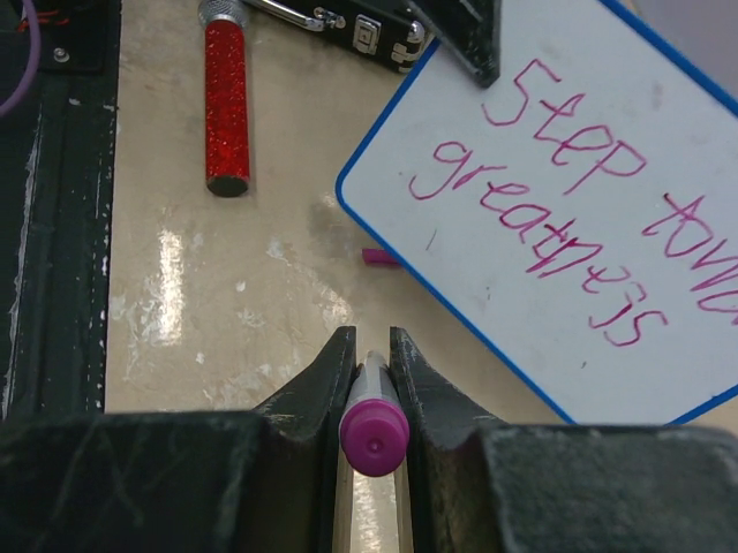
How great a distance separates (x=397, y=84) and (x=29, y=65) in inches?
14.29

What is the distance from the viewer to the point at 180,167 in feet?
1.419

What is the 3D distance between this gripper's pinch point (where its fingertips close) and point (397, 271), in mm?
290

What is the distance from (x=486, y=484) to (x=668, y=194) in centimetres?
28.6

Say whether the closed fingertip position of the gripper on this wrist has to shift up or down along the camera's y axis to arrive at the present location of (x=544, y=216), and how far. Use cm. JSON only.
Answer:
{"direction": "up", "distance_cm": 6.2}

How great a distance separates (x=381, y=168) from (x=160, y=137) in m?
0.245

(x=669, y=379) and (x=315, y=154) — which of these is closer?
(x=669, y=379)

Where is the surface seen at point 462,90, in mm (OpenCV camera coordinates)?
(56, -127, 296)

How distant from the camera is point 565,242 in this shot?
0.298m

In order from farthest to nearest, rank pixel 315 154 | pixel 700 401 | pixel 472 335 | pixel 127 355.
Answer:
1. pixel 315 154
2. pixel 472 335
3. pixel 127 355
4. pixel 700 401

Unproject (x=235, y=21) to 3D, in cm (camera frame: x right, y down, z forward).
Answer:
(-14.6, -26.9, 46.1)

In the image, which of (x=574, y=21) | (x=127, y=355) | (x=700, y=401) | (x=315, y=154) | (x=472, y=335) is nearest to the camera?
(x=574, y=21)

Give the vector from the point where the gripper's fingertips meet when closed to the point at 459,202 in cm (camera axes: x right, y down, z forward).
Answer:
(5.9, -7.5, 17.0)

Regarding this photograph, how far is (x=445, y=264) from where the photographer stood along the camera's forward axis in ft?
1.105

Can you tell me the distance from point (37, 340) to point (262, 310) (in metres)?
0.172

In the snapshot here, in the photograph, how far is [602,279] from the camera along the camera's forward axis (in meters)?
0.295

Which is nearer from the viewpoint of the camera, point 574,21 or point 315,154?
point 574,21

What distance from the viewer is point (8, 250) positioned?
1.204 ft

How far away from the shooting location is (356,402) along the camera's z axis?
86 millimetres

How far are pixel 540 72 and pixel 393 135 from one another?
0.339 feet

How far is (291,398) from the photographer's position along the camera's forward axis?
0.092 m

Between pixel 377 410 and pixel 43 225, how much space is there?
0.421 m

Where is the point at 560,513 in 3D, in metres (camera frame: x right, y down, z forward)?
(0.012, 0.016, 0.030)

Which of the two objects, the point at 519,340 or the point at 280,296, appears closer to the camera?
the point at 519,340

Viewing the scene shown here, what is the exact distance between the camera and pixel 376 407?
82mm

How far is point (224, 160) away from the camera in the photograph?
405 mm

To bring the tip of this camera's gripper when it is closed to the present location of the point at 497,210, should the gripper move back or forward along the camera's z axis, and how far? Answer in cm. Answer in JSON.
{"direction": "forward", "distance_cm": 16.1}
